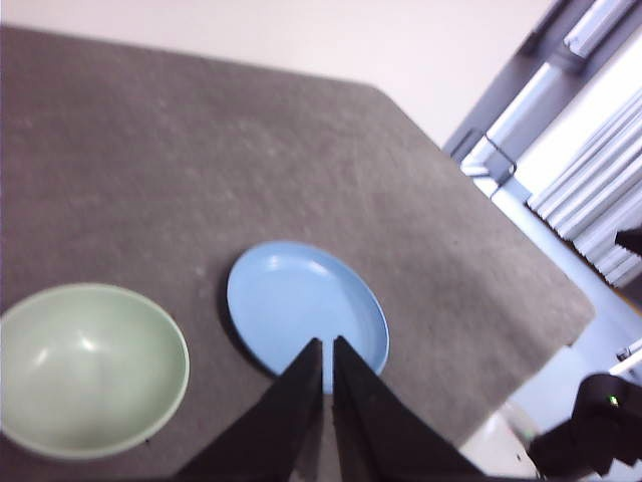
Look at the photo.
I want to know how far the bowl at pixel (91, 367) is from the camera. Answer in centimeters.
37.9 cm.

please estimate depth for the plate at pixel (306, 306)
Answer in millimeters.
537 mm.

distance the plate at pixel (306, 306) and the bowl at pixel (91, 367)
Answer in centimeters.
23.3 cm.

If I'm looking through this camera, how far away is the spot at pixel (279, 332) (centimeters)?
49.1 cm.

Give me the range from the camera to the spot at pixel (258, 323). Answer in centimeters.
48.4 cm.

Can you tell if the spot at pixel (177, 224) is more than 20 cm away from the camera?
Yep.

